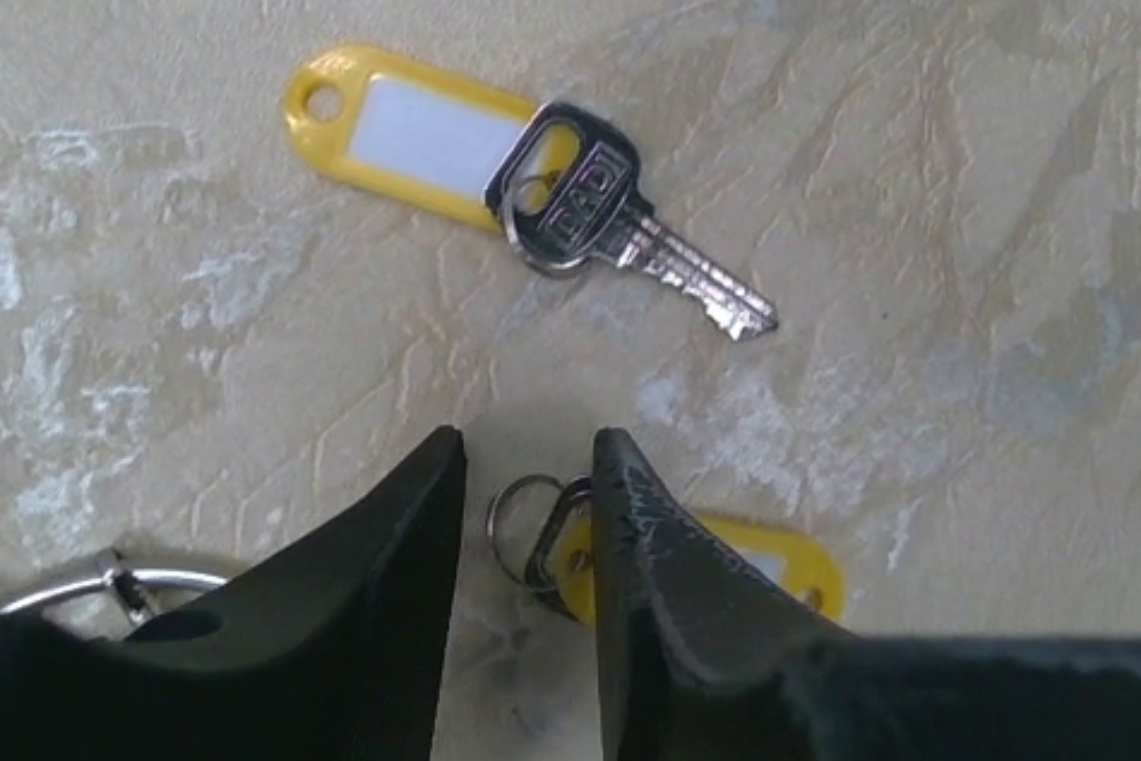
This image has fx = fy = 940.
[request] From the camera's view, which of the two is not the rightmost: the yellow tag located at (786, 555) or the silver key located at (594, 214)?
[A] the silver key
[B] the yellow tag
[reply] A
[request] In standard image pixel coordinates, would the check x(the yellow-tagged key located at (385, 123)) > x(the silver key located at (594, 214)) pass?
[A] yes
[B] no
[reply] B
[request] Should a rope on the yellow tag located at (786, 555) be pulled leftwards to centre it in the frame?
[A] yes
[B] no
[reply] A
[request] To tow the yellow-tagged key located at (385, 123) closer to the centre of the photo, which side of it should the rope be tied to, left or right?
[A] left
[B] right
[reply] B
